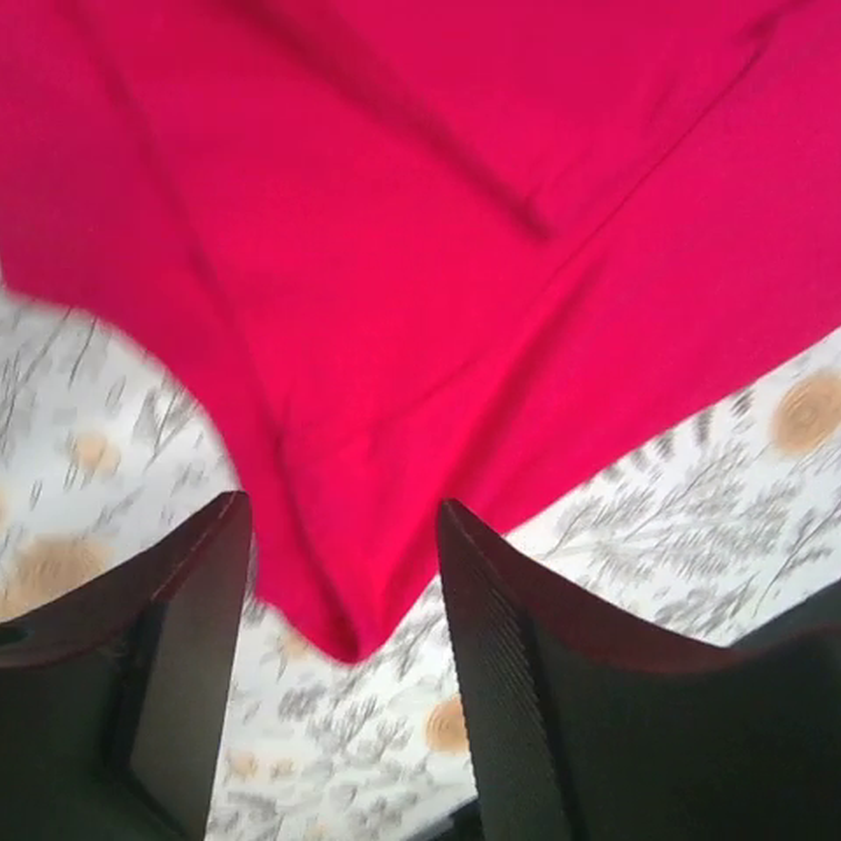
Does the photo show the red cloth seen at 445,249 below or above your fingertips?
above

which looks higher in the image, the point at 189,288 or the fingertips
the point at 189,288

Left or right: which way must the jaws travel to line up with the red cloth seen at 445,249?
right

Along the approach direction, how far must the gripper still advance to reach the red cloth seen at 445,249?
11.1 centimetres

